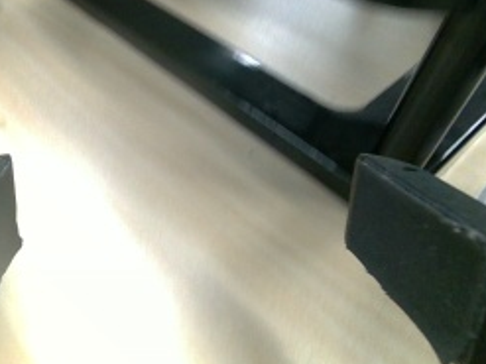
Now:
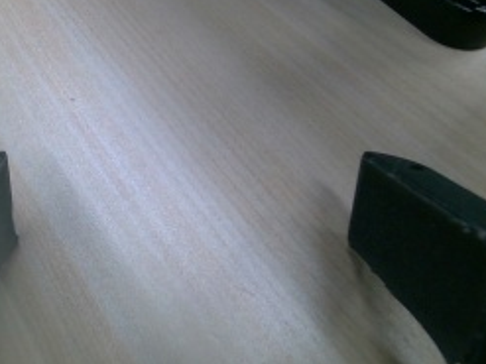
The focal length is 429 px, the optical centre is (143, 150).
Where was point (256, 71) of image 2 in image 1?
[225, 262]
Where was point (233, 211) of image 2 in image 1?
out of view
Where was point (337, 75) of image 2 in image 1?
[289, 257]
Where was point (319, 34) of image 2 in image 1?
[271, 220]
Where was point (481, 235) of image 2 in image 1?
on the gripper
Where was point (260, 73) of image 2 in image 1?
[228, 263]
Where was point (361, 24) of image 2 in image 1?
[302, 207]
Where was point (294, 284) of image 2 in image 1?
out of view
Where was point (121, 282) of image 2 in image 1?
out of view
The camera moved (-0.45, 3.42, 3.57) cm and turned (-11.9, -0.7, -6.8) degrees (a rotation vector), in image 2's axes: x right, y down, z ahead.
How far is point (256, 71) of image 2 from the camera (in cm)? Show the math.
In image 1: (225, 262)
Lens distortion: small
Without the rotation = (225, 262) rotated by (11.9, 0.7, 6.8) degrees = (219, 180)
Disparity in y = 180 - 71 = 109 px
Pixels from centre = 180 - 150 = 30 px
Depth = (focal length * move down - pixels from centre * move ahead) / disparity = (429 * 3.42 - 30 * 3.57) / 109 = (1467.18 - 107.1) / 109 = 1360.08 / 109 = 12.5 cm
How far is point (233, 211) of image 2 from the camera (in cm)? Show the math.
In image 1: out of view, so can't triangulate
Depth ≈ 10.5 cm
